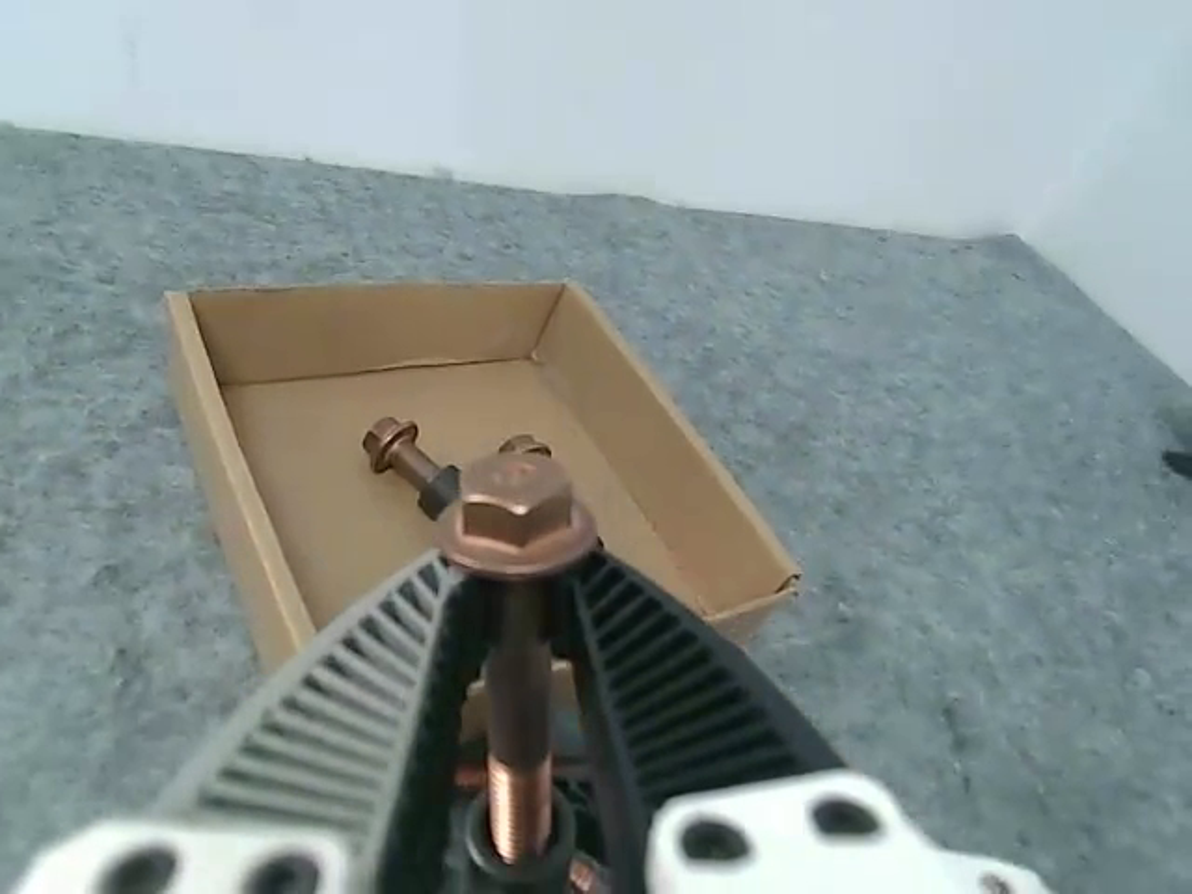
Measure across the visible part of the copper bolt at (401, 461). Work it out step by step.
Physical span ≈ 2.5 cm
Edges: (378, 420), (417, 488)
Span in the image = √((417 - 378)² + (488 - 420)²) = 78 px
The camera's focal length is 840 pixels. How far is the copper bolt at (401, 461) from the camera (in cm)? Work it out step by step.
Depth = focal length · physical span / span in the image = 840 · 2.5 / 78 = 26.9 cm
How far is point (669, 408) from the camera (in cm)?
30.1
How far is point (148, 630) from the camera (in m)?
0.208
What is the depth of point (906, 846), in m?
0.070
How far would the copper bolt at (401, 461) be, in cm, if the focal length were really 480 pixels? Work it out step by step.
Depth = focal length · physical span / span in the image = 480 · 2.5 / 78 = 15.4 cm
